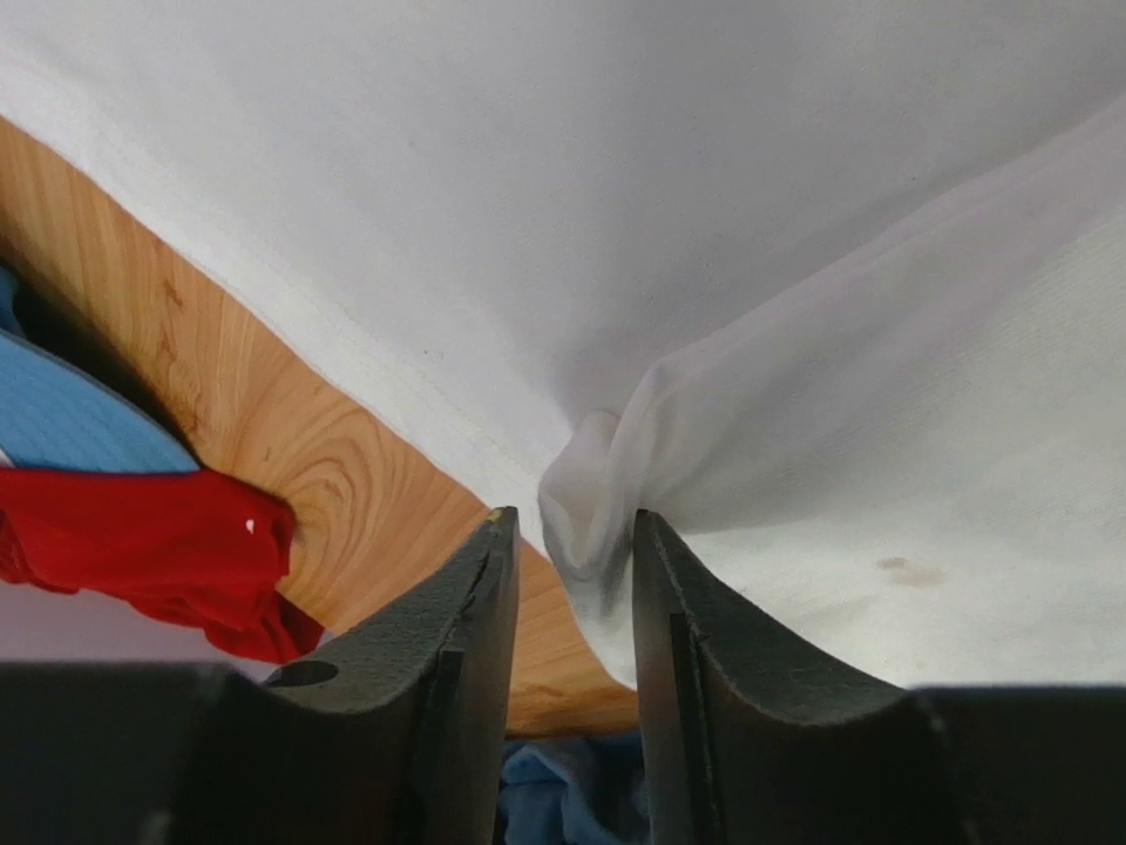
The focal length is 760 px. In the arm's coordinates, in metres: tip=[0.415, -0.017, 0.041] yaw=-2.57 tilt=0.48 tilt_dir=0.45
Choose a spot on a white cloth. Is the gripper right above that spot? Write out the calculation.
White cloth: at (865, 259)
Where the gripper would land: (576, 527)
Offset right in the image: about 0.034 m
Offset up in the image: about 0.059 m
Image right, in the arm's axes = (cos(yaw), sin(yaw)) = (cos(-2.57), sin(-2.57)) = (-0.841, -0.541)
Image up, in the arm's axes = (-sin(yaw), cos(yaw)) = (0.541, -0.841)
Move = offset right * image right + offset up * image up = 0.034 * (-0.841, -0.541) + 0.059 * (0.541, -0.841) = (0.003, -0.068) m
Target = tip + move = (0.415, -0.017) + (0.003, -0.068) = (0.418, -0.085) m
Distance to move = sqrt(0.003^2 + (-0.068)^2) = 0.068 m
Lined up (within 0.02 m)? 0.068 >= 0.02, so no
